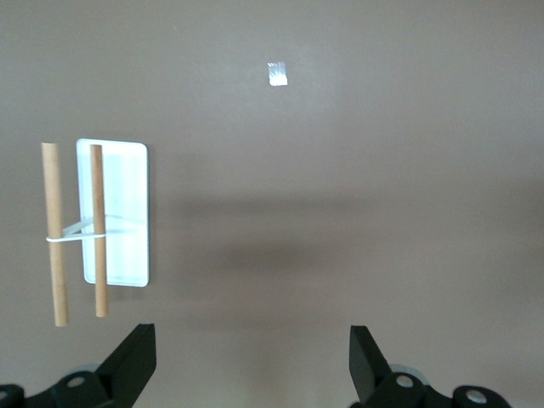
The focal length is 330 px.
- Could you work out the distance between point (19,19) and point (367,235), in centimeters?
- About 61.3 centimeters.
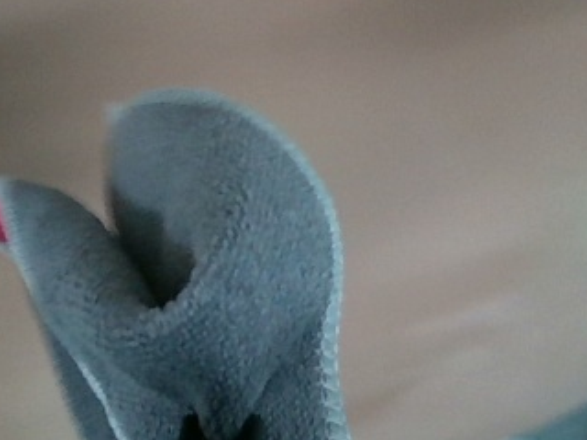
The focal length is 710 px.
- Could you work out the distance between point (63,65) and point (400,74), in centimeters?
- About 28.5 centimeters.
